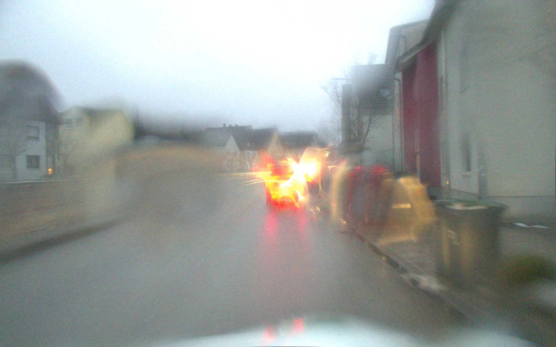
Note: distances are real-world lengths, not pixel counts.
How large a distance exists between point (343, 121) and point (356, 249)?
9.88 meters

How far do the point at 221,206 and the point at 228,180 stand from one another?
22.6 m

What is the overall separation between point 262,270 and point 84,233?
539 cm

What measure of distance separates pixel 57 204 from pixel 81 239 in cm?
199

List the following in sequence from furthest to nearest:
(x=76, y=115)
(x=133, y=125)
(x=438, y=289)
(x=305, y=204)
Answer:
(x=133, y=125)
(x=76, y=115)
(x=305, y=204)
(x=438, y=289)

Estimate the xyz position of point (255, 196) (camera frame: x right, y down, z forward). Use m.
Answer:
(-1.16, 1.05, 19.94)

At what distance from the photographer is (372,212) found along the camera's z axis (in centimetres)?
1277

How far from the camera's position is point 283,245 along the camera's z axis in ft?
31.9

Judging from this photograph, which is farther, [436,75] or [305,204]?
[436,75]

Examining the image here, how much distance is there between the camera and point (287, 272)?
23.6 ft

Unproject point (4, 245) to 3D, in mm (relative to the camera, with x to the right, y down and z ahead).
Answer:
(-4917, 1263, 8273)

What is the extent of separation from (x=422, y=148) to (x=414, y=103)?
11.1 ft

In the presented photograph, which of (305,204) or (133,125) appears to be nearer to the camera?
(305,204)

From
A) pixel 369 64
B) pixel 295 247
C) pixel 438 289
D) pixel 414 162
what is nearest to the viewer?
pixel 438 289

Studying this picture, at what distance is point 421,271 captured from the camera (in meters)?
7.14

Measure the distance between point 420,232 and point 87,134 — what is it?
2092 inches

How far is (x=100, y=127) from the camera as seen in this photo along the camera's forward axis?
57934 millimetres

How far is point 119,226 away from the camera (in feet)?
40.6

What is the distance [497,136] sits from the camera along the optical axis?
12.8 meters

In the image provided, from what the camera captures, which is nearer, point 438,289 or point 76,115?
point 438,289

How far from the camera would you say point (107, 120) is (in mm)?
59702

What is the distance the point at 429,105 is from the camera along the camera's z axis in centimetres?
2147

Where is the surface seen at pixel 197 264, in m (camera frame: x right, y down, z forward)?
(-1.41, 1.47, 7.71)
